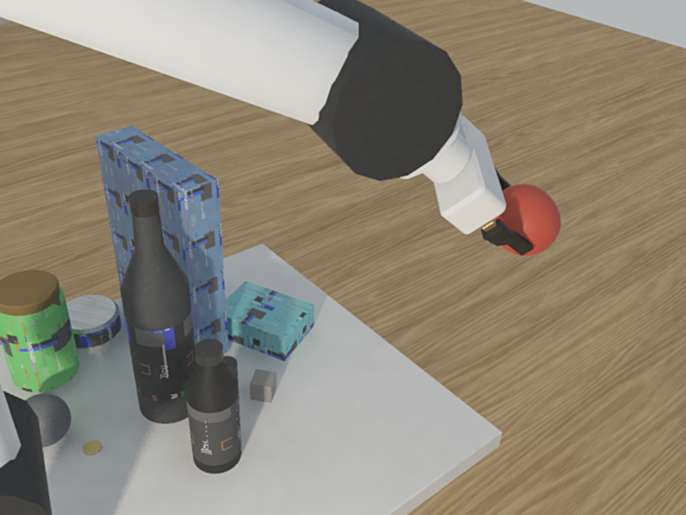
the jar at pixel [37, 331] → the coin at pixel [92, 447] length (cm) = 15.3
range pixel [128, 330] to the bottle at pixel [213, 409] (cm) = 14.3
the coin at pixel [92, 447] distance to camera (cm) = 83.3
proximity winner pixel [463, 138] vs the jar at pixel [37, 331] = pixel [463, 138]
farther from camera (pixel [285, 267] vs the bottle at pixel [213, 409]) = pixel [285, 267]
